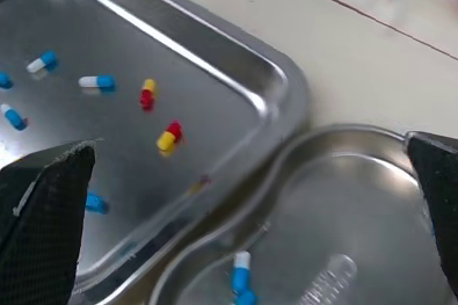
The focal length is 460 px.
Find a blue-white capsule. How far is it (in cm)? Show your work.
Pixel: (240, 273)
Edge pixels: (241, 252), (241, 292)
Size in the image = 292 - 252 = 40 px
Real size: about 1.9 cm
Depth = focal length * real size / size in the image = 460 * 1.9 / 40 = 21.9 cm
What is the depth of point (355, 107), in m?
0.280
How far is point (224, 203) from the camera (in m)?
0.228
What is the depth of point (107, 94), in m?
0.307
